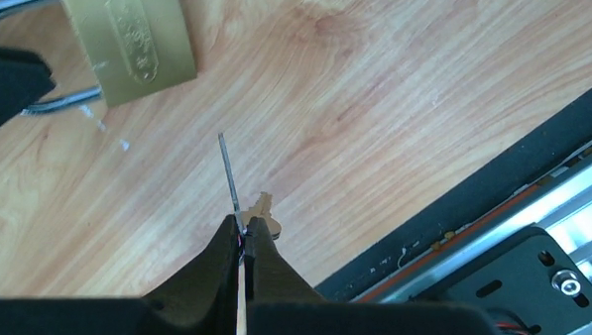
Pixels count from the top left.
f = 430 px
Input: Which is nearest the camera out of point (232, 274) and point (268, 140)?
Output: point (232, 274)
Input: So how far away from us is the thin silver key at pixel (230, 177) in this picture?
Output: 24.9 cm
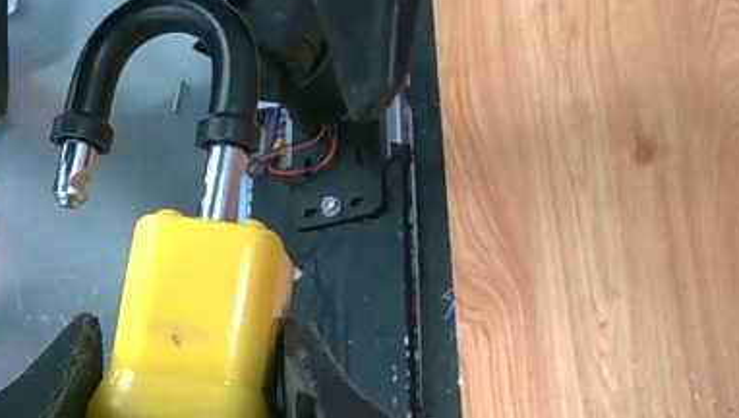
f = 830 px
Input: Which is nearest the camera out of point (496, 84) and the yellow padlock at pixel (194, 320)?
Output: the yellow padlock at pixel (194, 320)
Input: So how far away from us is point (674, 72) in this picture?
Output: 49.9 cm
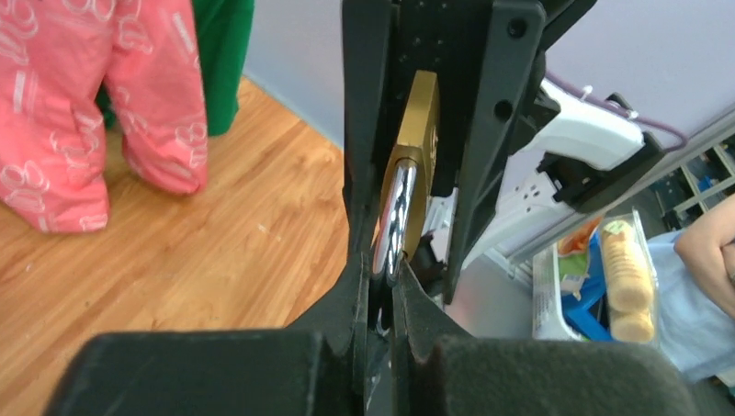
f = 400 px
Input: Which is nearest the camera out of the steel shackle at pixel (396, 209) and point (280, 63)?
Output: the steel shackle at pixel (396, 209)
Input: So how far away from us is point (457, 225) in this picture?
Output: 16.1 cm
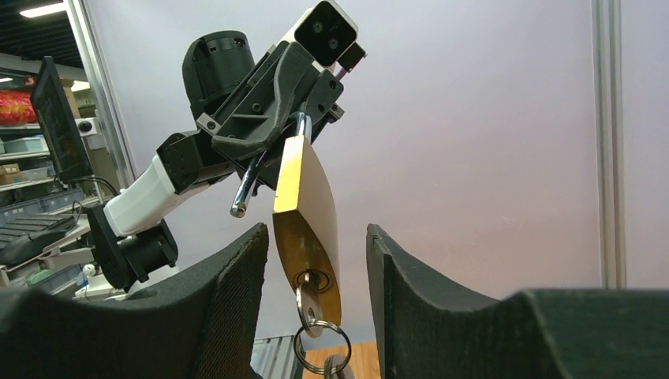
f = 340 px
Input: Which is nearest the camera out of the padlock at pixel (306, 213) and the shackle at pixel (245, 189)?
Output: the padlock
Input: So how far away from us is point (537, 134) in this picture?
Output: 71.2 cm
